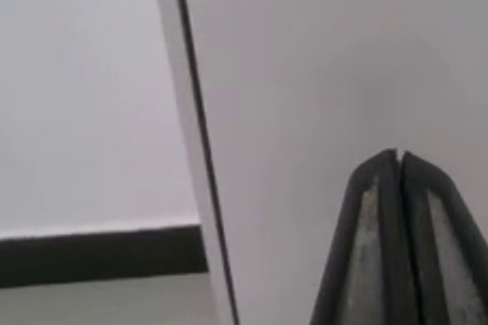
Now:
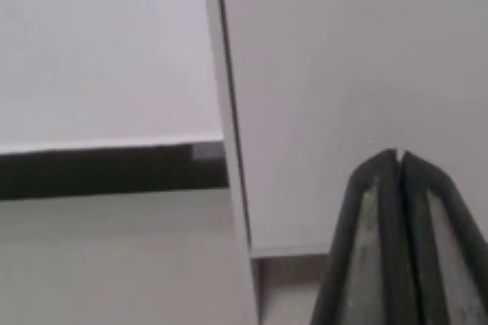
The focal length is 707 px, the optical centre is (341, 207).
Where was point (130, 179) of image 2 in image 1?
[106, 267]
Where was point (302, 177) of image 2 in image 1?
out of view
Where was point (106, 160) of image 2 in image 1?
[78, 247]
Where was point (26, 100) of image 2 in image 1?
out of view
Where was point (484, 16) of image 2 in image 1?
out of view
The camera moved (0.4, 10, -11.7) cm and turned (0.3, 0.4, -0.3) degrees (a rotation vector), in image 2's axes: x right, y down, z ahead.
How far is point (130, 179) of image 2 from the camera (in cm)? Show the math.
Same point in image 1: (106, 267)
Lens distortion: small
Without the rotation = (106, 267) rotated by (-0.3, -0.4, 0.3) degrees = (100, 270)
Shift in y = 270 - 179 = 91 px
Pixels from centre = 270 - 207 = 63 px
Depth = (focal length · move down - pixels from centre · move ahead) / shift = (707 · 10 - 63 · (-11.7)) / 91 = (7070 - (-737.1)) / 91 = 7807.1 / 91 = 85.8 cm
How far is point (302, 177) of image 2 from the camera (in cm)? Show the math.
Same point in image 1: out of view, so can't triangulate
Depth by eye ≈ 56.3 cm
